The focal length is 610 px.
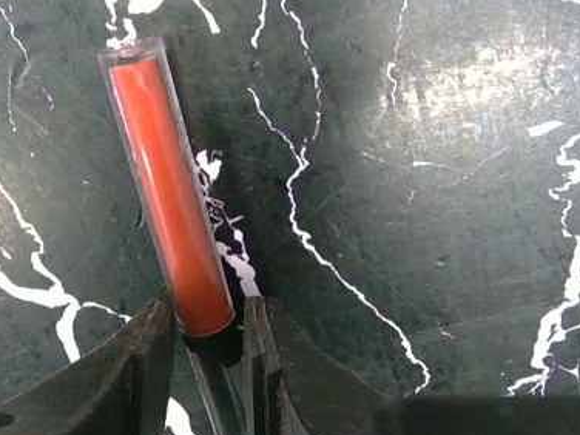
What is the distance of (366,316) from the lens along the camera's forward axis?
0.151 m

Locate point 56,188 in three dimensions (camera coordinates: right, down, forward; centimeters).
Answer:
(-5.4, -0.7, 13.7)

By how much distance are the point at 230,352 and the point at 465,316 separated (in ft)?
0.189

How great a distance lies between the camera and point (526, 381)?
0.519 feet

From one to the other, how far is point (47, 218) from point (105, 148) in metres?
0.024

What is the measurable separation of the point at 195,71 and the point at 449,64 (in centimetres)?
5.1

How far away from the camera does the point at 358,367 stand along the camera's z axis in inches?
6.20

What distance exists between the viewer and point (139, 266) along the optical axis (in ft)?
0.479

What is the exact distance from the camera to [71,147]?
0.133 meters

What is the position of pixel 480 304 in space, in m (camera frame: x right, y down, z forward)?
(0.045, 0.021, 0.148)

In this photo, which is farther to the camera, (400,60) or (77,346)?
(77,346)

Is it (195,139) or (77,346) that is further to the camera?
(77,346)

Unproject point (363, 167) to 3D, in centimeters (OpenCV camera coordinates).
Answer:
(1.6, -1.1, 13.4)

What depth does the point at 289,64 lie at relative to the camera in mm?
125

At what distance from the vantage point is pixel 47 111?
12.9 cm

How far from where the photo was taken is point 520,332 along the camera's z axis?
151mm

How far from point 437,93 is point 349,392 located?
0.069 metres

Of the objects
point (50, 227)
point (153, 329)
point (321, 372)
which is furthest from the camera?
point (50, 227)

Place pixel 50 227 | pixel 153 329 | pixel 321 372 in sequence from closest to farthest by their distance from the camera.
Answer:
1. pixel 321 372
2. pixel 153 329
3. pixel 50 227

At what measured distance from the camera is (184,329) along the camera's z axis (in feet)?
0.469

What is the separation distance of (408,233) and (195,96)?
57 mm

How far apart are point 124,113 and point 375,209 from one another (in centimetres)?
5.8
